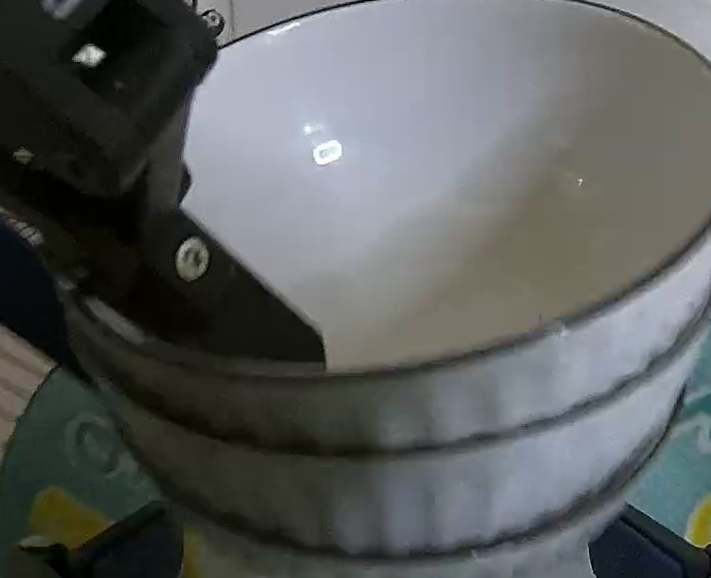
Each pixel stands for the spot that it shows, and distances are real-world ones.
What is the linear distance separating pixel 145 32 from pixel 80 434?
0.382ft

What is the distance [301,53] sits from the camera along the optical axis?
5.65 inches

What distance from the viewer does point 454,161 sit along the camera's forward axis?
14.3 centimetres

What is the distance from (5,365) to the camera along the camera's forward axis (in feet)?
0.769

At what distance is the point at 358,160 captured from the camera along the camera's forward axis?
5.72 inches

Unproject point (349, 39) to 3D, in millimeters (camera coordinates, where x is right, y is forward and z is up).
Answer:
(-2, 145, 54)

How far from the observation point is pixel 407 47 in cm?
14.5

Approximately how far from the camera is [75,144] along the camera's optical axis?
6.8 cm

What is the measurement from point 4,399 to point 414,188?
0.544ft

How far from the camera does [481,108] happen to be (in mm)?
141

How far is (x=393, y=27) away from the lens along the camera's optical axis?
0.145 metres

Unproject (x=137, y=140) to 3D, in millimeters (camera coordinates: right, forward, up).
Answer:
(-23, 70, 16)

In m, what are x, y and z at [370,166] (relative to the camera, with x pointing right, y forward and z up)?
(0.003, 0.145, 0.026)

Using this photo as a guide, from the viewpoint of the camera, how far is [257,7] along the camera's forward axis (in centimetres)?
37.9
